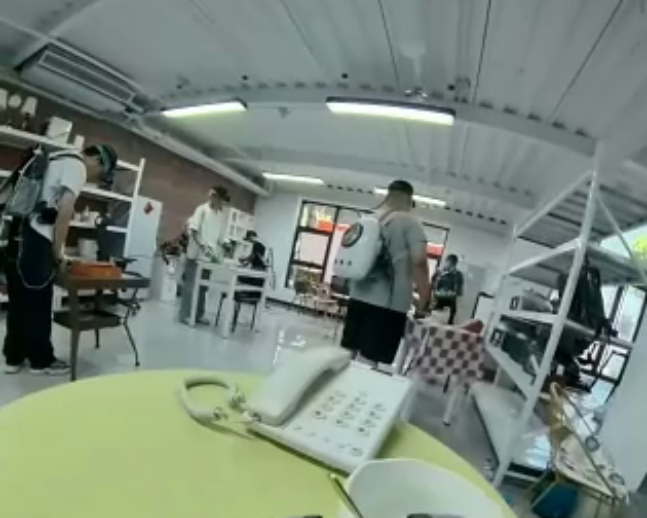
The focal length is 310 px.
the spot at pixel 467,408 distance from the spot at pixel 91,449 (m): 2.77
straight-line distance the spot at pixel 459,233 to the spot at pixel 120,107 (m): 4.49
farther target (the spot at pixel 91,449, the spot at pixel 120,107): spot at pixel 120,107
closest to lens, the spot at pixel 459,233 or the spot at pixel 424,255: spot at pixel 424,255
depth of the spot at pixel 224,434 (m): 0.30
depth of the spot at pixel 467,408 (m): 2.29
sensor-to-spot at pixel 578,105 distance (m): 1.90
